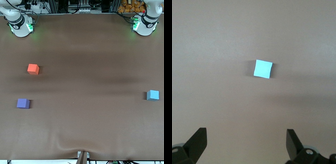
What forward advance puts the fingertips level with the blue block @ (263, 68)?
About 34.5 centimeters.
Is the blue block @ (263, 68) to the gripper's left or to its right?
Right.
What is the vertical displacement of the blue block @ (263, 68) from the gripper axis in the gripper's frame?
Up by 9.4 centimeters.
